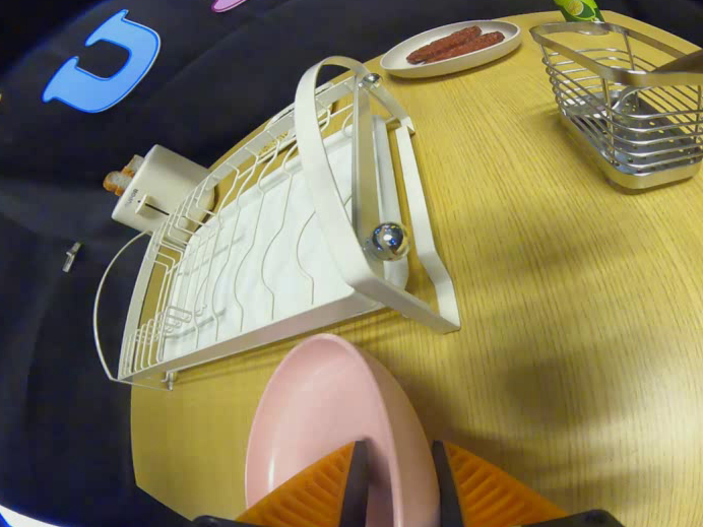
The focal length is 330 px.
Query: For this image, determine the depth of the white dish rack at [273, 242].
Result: roughly 12.9 in
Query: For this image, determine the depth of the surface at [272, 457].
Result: roughly 7.6 in
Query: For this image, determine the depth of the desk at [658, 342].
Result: roughly 3.8 in
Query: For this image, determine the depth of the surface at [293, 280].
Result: roughly 11.0 in
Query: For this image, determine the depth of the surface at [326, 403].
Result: roughly 7.2 in
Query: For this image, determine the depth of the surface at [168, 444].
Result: roughly 12.7 in
